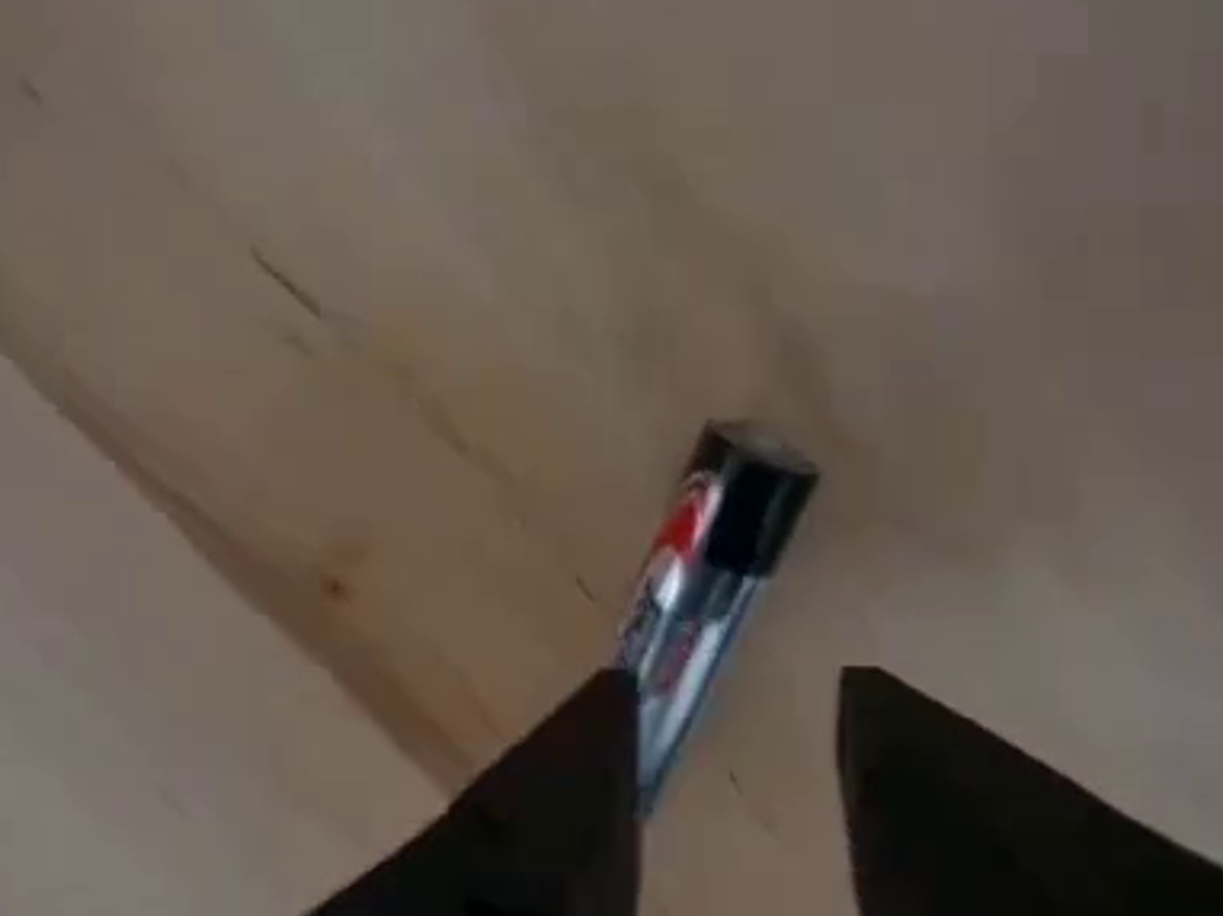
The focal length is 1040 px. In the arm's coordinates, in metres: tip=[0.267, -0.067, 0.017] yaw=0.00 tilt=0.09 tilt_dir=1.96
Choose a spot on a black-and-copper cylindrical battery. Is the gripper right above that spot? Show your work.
Black-and-copper cylindrical battery: at (715, 552)
Going straight down, the gripper lands at: (725, 671)
Gap right in the image: about -0.001 m
Gap up in the image: about 0.015 m
Image right, in the arm's axes = (cos(yaw), sin(yaw)) = (cos(0.00), sin(0.00)) = (1.000, 0.000)
Image up, in the arm's axes = (-sin(yaw), cos(yaw)) = (0.000, 1.000)
Move = gap right * image right + gap up * image up = -0.001 * (1.000, 0.000) + 0.015 * (0.000, 1.000) = (-0.001, 0.015) m
Goal = tip + move = (0.267, -0.067) + (-0.001, 0.015) = (0.266, -0.052) m
Length of the move = sqrt((-0.001)^2 + 0.015^2) = 0.015 m
Lined up (within 0.02 m)? 0.015 < 0.02, so yes
